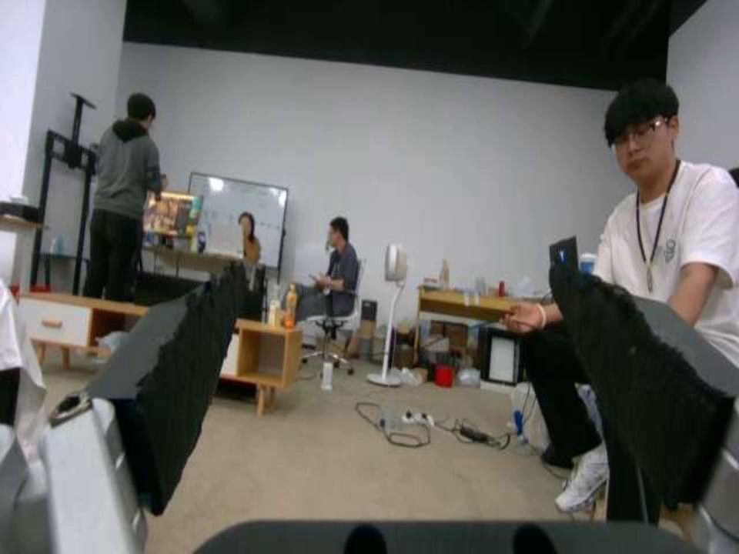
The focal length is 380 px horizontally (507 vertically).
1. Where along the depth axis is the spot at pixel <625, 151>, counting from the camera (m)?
1.211
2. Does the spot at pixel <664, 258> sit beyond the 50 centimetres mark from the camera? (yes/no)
yes
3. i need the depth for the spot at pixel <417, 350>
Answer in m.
4.420
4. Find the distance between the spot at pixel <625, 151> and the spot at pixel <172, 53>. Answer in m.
6.335
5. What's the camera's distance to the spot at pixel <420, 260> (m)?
5.261
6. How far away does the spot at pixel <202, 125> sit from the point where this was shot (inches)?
221.3
